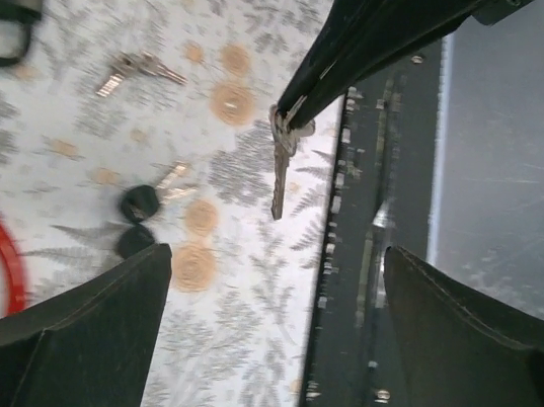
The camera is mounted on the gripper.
Suppose the key located at [125, 66] gets bumped leftward in the photo. Does that move it toward the centre? -> No
Pushed sideways the long way to the frame's border, which border does the key located at [125, 66] hit, right or left? -> Right
